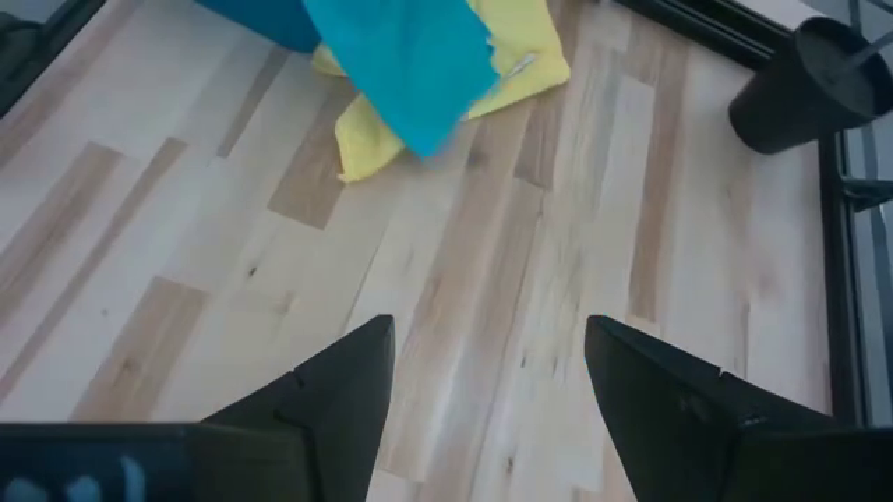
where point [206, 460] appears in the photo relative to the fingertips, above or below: below
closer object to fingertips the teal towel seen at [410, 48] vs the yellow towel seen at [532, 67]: teal towel
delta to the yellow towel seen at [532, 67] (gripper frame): 7.3 cm right / 7.3 cm up / 39.7 cm forward
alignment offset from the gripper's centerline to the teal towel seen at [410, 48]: 4.1 cm left / 8.4 cm up
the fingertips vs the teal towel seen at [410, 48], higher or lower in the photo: lower
